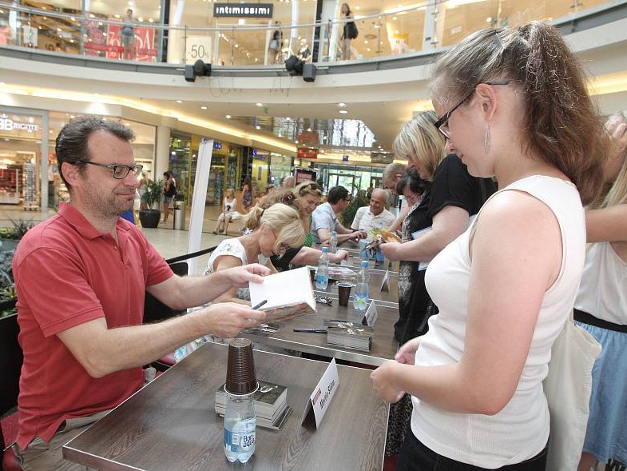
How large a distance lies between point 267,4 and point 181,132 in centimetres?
572

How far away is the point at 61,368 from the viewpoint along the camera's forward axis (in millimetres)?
1325

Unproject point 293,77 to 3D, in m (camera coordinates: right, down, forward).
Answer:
(-0.46, -3.65, 9.02)

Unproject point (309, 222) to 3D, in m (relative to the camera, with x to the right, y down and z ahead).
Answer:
(-0.05, -0.16, 4.95)

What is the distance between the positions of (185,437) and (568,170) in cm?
117

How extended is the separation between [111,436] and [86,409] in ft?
1.16

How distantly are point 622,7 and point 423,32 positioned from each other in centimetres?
340

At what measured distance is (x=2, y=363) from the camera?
1.61 m

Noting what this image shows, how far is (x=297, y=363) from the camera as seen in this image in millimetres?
1610

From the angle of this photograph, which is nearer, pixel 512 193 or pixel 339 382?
pixel 512 193

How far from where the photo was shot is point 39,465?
121cm

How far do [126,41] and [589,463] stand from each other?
1174cm

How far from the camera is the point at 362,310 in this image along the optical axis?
7.94 ft

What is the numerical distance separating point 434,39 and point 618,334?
742 cm

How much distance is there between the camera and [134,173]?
69.0 inches

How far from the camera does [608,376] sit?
55.7 inches

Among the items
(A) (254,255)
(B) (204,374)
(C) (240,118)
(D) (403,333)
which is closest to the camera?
(B) (204,374)

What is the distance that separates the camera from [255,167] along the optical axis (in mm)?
20259

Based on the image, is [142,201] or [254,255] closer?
[254,255]

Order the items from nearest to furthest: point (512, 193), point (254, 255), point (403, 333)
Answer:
point (512, 193) < point (403, 333) < point (254, 255)

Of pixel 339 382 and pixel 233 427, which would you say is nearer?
pixel 233 427

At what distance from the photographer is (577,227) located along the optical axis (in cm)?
71

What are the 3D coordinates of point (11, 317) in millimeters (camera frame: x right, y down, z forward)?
(-1292, 349, 1667)
